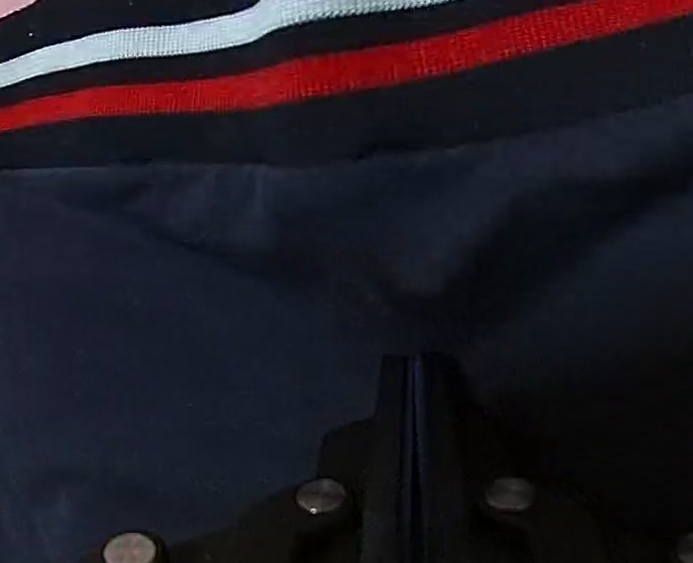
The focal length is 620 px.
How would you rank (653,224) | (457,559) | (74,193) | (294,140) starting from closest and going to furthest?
1. (457,559)
2. (653,224)
3. (294,140)
4. (74,193)

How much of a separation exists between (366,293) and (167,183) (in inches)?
2.15

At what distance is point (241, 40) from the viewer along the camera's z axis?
0.122 metres

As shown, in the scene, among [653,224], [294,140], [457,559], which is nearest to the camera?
[457,559]

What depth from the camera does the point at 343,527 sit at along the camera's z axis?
79mm

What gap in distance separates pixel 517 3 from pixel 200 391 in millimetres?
107

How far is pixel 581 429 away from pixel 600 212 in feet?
0.124

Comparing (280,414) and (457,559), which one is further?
(280,414)

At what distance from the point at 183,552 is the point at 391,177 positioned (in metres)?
0.073

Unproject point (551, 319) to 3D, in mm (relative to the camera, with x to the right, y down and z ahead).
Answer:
(35, 7, 103)

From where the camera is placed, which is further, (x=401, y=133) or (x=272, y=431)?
(x=272, y=431)

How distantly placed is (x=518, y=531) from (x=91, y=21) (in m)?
0.152

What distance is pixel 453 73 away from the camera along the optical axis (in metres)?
0.104

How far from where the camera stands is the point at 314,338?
12.8 cm

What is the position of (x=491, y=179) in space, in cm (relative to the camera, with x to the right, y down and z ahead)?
(2.5, -1.7, 10.3)

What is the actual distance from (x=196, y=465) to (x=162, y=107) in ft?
0.276

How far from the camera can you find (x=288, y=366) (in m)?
0.131

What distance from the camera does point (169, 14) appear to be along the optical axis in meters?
0.133

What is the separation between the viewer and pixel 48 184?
0.511ft

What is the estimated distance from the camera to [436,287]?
0.365 ft

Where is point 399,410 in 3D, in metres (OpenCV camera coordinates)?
(0.008, 0.022, 0.101)

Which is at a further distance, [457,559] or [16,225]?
[16,225]

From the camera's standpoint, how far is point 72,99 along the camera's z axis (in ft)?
0.483
